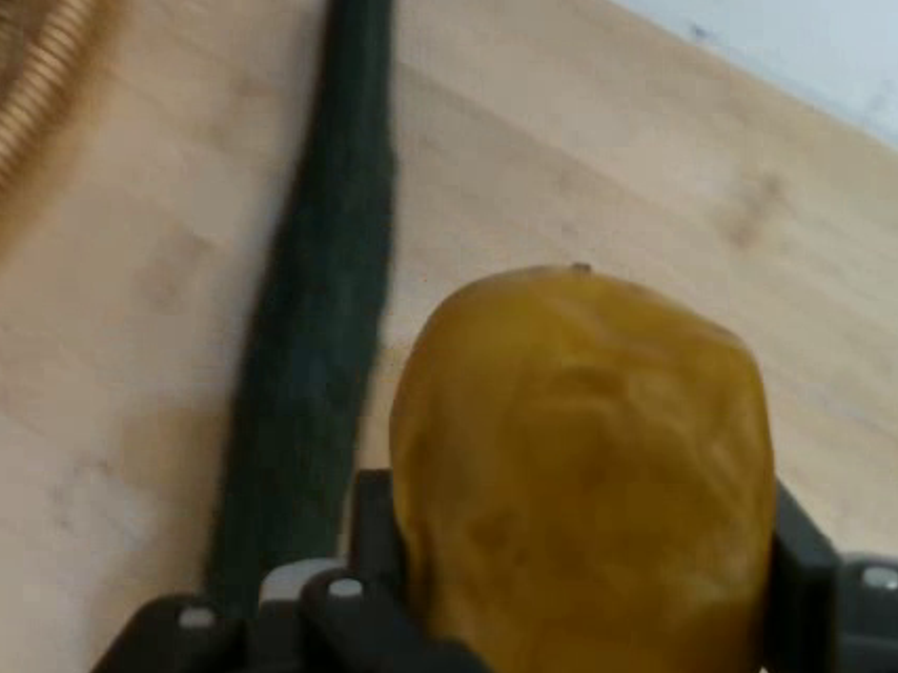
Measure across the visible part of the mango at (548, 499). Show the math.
True span ≈ 4.6 cm
Opposite edges: (394, 499), (774, 499)
Span in pixels = 774 - 394 = 380 px
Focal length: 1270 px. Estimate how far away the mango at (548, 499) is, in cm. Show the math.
Depth = focal length · true span / span in pixels = 1270 · 4.6 / 380 = 15.4 cm
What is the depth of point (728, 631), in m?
0.15
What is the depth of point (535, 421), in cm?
15.0
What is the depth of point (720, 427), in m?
0.15
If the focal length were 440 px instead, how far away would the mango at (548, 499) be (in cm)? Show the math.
Depth = focal length · true span / span in pixels = 440 · 4.6 / 380 = 5.3 cm
